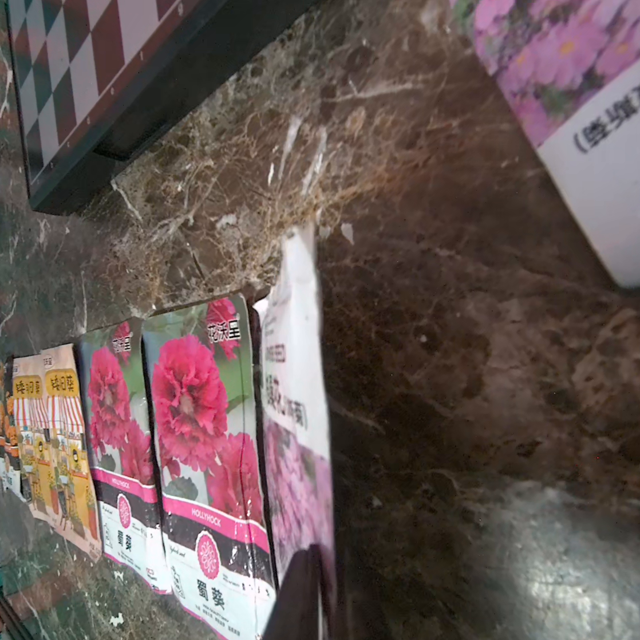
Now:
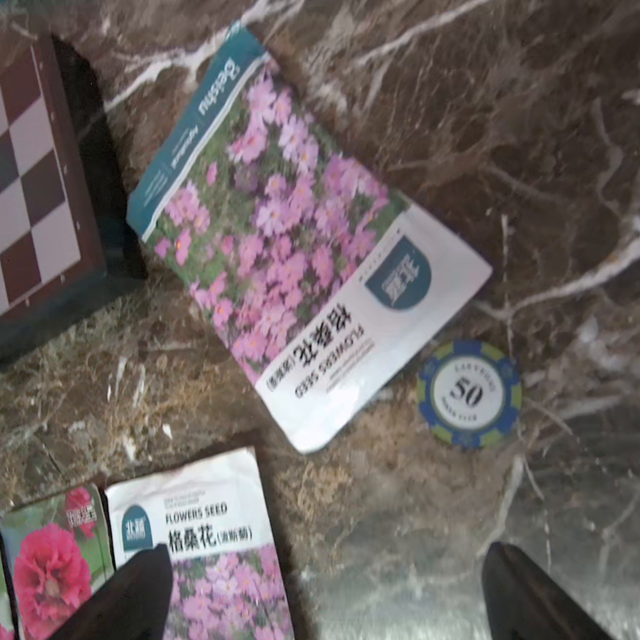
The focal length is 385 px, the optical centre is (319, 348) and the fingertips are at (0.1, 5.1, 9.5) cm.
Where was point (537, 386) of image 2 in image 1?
out of view
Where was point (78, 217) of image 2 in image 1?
out of view
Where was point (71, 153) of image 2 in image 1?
out of view
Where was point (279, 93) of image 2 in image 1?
out of view
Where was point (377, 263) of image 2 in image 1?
out of view
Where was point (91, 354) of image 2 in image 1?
[253, 117]
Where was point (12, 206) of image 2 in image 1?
out of view
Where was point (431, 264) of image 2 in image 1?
out of view
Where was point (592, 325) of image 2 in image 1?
out of view
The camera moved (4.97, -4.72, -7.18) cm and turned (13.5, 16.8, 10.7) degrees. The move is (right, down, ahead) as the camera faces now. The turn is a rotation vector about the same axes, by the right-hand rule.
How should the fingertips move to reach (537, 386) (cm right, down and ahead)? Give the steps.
Match in image 1: out of view, so can't triangulate
Depth by eye ~ 14.9 cm
Right of the camera ~ 8.4 cm
Down from the camera ~ 1.3 cm
From the fingertips = (right, down, depth) - fingertips = (8.4, 1.3, 14.9) - (0.1, 5.1, 9.5) = (8.3, -3.8, 5.4) cm
Between the fingers? no
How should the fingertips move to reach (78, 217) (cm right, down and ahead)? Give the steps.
Match in image 1: out of view, so can't triangulate
Depth by eye ~ 20.6 cm
Right of the camera ~ -12.9 cm
Down from the camera ~ -6.6 cm
From the fingertips = (right, down, depth) - fingertips = (-12.9, -6.6, 20.6) - (0.1, 5.1, 9.5) = (-13.0, -11.7, 11.1) cm
Between the fingers? no
